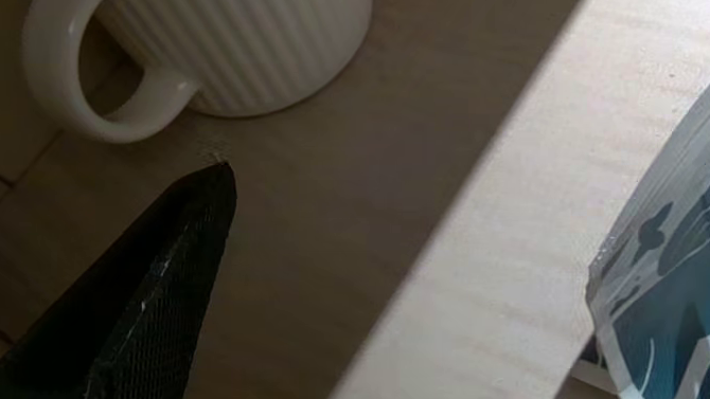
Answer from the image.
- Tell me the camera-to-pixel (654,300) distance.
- 14.7 centimetres
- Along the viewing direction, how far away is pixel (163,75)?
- 23.3 centimetres
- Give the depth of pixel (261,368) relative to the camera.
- 21.6 centimetres
